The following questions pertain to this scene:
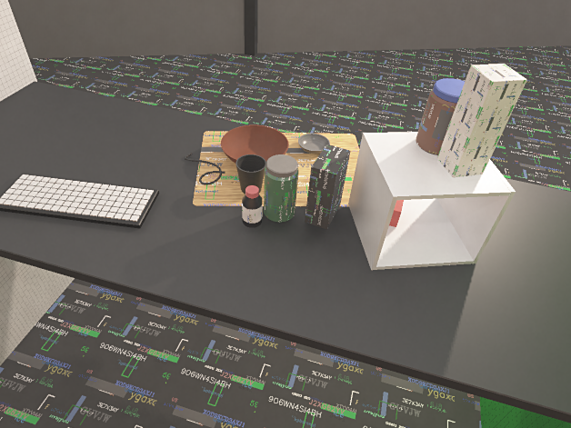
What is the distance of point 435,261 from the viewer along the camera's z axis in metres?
0.941

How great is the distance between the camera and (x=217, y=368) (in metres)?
1.665

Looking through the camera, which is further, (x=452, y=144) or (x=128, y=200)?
(x=128, y=200)

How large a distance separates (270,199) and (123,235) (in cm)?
34.4

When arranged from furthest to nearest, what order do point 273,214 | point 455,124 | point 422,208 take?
1. point 422,208
2. point 273,214
3. point 455,124

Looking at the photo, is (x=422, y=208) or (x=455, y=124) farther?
(x=422, y=208)

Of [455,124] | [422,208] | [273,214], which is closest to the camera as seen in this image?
[455,124]

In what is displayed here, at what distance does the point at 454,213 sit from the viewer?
102.2 centimetres

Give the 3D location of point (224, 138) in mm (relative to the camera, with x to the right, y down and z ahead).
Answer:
(-171, -211, 1181)

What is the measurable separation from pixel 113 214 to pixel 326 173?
50.3cm

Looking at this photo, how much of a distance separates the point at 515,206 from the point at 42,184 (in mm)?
1210

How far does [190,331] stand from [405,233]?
112.8 centimetres

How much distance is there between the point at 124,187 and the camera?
106.1cm

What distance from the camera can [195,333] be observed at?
177.0 cm

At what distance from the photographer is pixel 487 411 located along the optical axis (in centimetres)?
153.0

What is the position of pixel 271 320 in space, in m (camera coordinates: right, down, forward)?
(-0.027, 0.206, 0.818)

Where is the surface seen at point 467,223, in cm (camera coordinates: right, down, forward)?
(41.6, 2.1, 96.5)

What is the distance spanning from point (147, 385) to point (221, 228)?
940 millimetres

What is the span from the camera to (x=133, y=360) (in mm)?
1671

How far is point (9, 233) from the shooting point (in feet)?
3.105

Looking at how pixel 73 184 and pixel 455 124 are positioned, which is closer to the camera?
pixel 455 124

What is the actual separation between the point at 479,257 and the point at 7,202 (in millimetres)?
1106

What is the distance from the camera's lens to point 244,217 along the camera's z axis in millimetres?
990
